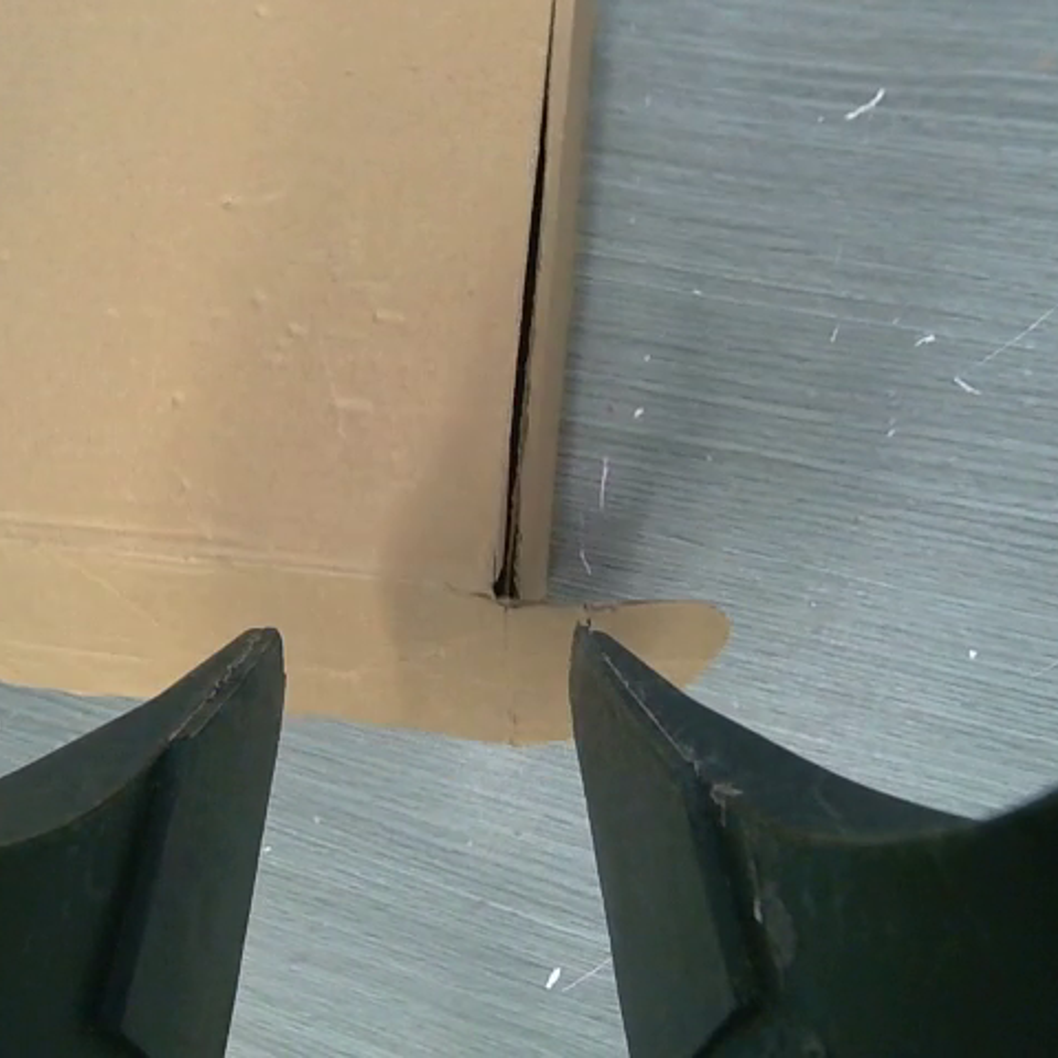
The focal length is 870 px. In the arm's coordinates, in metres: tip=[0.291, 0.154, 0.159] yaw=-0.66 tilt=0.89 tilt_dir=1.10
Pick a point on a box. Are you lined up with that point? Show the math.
Box: at (150, 314)
Where the gripper would land if lowered vertically: (479, 611)
Gap right in the picture: about -0.090 m
Gap up in the picture: about 0.077 m
Picture right, in the arm's axes = (cos(yaw), sin(yaw)) = (cos(-0.66), sin(-0.66)) = (0.790, -0.613)
Picture up, in the arm's axes = (-sin(yaw), cos(yaw)) = (0.613, 0.790)
Move = gap right * picture right + gap up * picture up = -0.090 * (0.790, -0.613) + 0.077 * (0.613, 0.790) = (-0.024, 0.116) m
Goal = tip + move = (0.291, 0.154) + (-0.024, 0.116) = (0.267, 0.270) m
Distance to move = sqrt((-0.024)^2 + 0.116^2) = 0.118 m
Lined up (within 0.02 m)? 0.118 >= 0.02, so no
